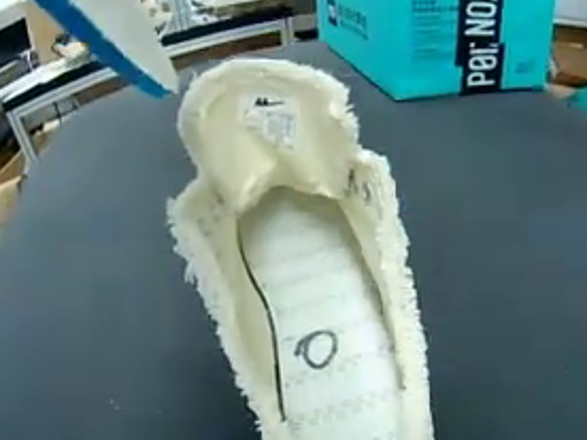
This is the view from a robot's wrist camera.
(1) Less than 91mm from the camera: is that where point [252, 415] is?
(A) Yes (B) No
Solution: (B) No
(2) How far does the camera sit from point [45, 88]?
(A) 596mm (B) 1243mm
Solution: (B) 1243mm
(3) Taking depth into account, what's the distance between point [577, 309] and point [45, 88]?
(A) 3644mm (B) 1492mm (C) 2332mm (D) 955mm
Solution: (B) 1492mm
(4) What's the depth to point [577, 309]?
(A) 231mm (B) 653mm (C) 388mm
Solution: (A) 231mm
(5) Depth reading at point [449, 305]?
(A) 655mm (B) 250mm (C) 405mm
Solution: (B) 250mm
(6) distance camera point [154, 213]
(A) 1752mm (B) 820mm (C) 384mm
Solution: (C) 384mm
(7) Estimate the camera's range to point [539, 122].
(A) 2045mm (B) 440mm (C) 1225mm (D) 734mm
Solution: (B) 440mm
